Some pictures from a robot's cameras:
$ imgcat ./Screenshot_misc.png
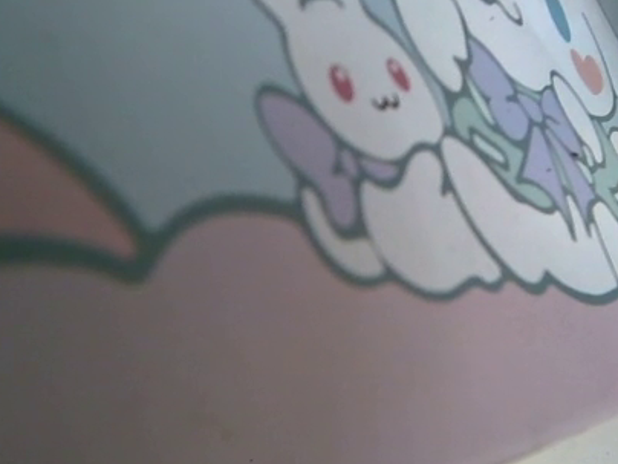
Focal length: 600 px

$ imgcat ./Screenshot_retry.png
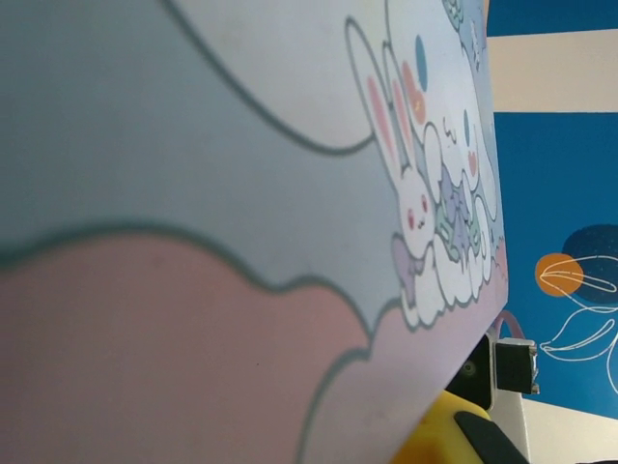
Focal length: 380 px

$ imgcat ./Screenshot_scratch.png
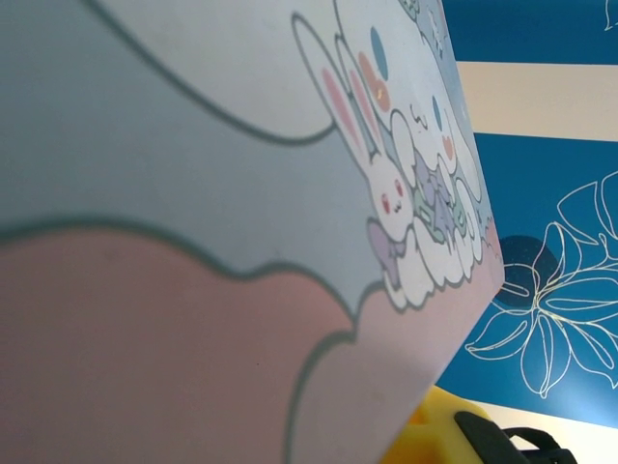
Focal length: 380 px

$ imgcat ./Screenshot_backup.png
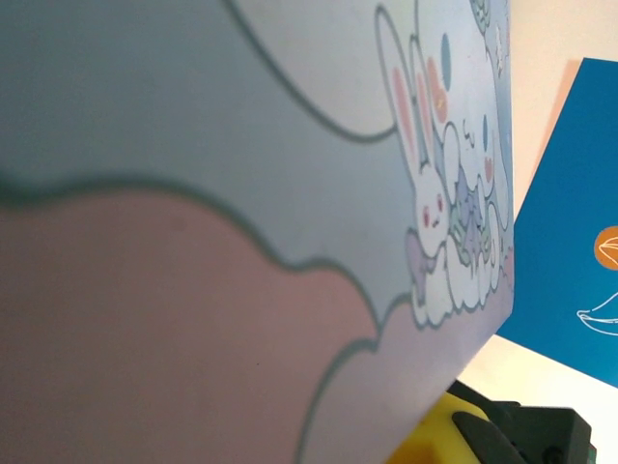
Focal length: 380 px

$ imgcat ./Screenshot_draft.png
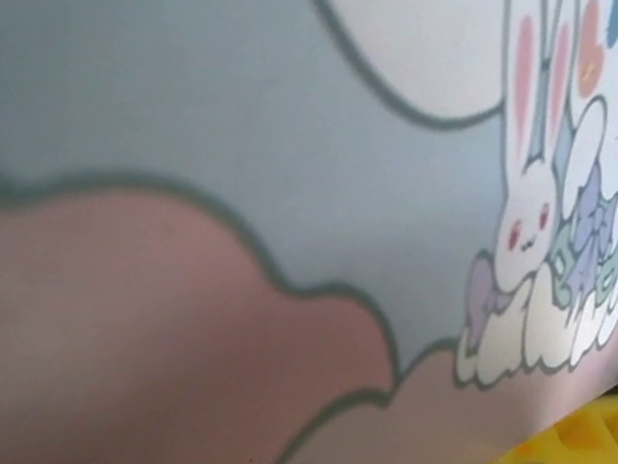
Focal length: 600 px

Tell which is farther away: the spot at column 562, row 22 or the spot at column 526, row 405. The spot at column 526, row 405
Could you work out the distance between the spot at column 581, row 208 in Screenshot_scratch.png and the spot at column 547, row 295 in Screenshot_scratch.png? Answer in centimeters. 14.0 cm
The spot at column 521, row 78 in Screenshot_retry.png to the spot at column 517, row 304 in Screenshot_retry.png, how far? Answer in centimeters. 33.1 cm
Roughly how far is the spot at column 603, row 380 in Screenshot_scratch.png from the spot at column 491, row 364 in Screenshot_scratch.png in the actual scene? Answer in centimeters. 15.3 cm
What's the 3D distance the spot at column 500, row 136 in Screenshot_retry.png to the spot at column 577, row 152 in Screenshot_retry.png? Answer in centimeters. 10.3 cm
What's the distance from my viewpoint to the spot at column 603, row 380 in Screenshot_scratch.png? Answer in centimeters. 55.5 cm
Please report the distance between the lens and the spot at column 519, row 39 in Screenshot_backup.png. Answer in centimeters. 54.4 cm
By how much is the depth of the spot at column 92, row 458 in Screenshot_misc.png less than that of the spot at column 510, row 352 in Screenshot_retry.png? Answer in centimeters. 16.4 cm
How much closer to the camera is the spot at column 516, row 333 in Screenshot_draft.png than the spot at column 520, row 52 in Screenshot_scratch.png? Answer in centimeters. 50.1 cm
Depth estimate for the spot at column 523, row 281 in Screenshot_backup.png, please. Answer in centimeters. 58.0 cm
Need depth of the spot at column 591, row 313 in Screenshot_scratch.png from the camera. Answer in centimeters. 55.9 cm
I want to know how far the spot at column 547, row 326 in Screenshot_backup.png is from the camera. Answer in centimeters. 57.0 cm
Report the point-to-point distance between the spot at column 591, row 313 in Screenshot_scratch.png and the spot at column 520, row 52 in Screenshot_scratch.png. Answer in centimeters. 40.9 cm
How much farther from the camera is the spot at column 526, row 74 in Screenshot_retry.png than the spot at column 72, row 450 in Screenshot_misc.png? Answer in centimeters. 52.0 cm
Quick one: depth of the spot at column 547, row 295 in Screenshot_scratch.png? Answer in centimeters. 57.2 cm
